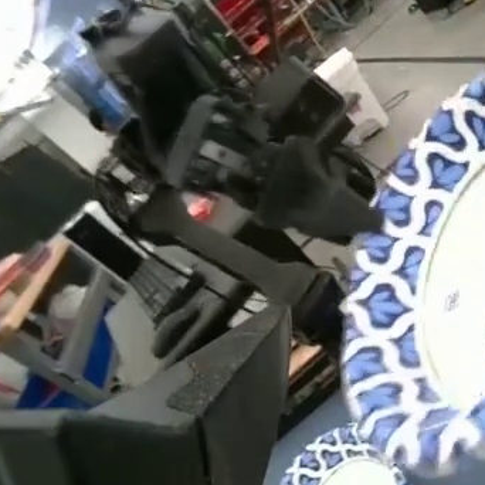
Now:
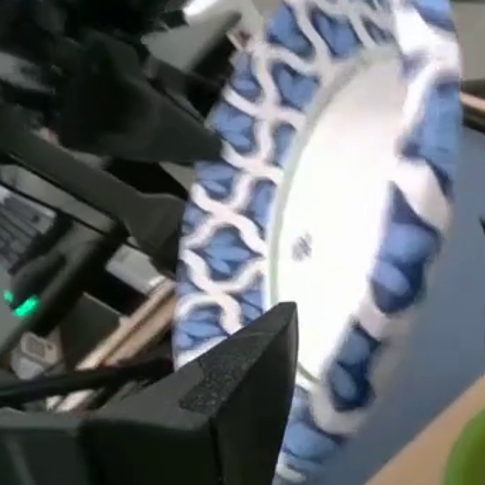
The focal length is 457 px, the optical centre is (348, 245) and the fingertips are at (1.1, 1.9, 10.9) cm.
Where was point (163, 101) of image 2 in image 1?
[338, 185]
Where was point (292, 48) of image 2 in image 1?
[447, 143]
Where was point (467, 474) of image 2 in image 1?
out of view
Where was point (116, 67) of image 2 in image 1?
[306, 161]
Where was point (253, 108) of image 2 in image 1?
[410, 190]
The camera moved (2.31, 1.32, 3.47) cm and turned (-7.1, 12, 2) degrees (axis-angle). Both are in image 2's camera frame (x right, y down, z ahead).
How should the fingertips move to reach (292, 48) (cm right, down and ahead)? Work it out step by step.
Match in image 1: (447, 143)
Lens distortion: small
With the camera's turn undone = (447, 143) rotated by (7.1, -12, -2) degrees = (347, 83)
Disparity in x = 347 − 292 = 55 px
Pixels from centre = 347 − 348 = -1 px
Depth = (focal length × move right − pixels from centre × move ahead) ÷ disparity = (457 × 2.31 − (-1) × 3.47) ÷ 55 = (1055.67 − (-3.47)) ÷ 55 = 1059.14 ÷ 55 = 19.3 cm
Right of the camera = (x − centre x) × depth ÷ focal length = (292 − 348) × 19.3 ÷ 457 = -2.4 cm
Down from the camera = (y − centre y) × depth ÷ focal length = (48 − 245) × 19.3 ÷ 457 = -8.3 cm
Offset = (right, down, depth) − fingertips = (-2.4, -8.3, 19.3) − (1.1, 1.9, 10.9) = (-3.5, -10.2, 8.4) cm
Between the fingers? no
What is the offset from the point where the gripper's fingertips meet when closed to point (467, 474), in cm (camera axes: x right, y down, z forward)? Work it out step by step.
Match in image 1: out of view, so can't triangulate
Depth ≈ 25.5 cm
Right of the camera = (x − centre x) × depth ÷ focal length = (467 − 348) × 25.5 ÷ 457 = 6.6 cm
Down from the camera = (y − centre y) × depth ÷ focal length = (474 − 245) × 25.5 ÷ 457 = 12.8 cm
Offset = (right, down, depth) − fingertips = (6.6, 12.8, 25.5) − (1.1, 1.9, 10.9) = (5.5, 10.9, 14.6) cm
Between the fingers? no
